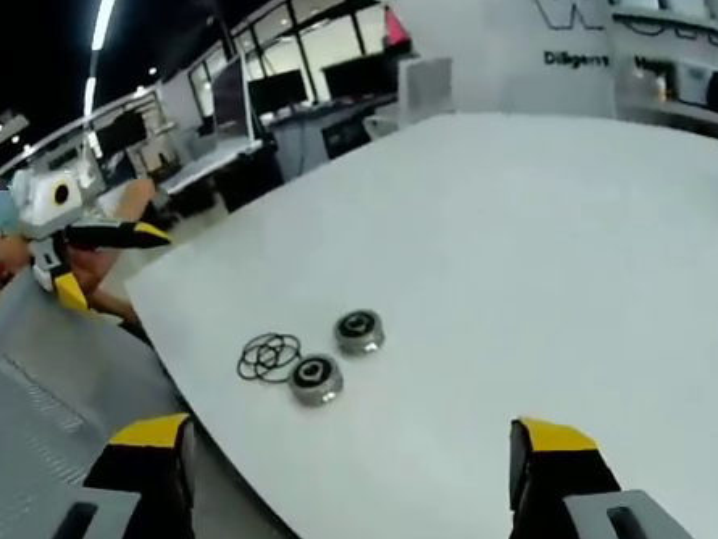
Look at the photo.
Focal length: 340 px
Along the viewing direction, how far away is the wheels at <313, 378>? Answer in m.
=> 0.244 m
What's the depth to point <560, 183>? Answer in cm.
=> 46.6 cm
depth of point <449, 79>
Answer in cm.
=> 167.9 cm
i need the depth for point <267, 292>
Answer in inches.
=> 15.7 in
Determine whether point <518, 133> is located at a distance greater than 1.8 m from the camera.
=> no
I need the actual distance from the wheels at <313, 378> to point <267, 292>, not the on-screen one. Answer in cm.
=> 18.0 cm
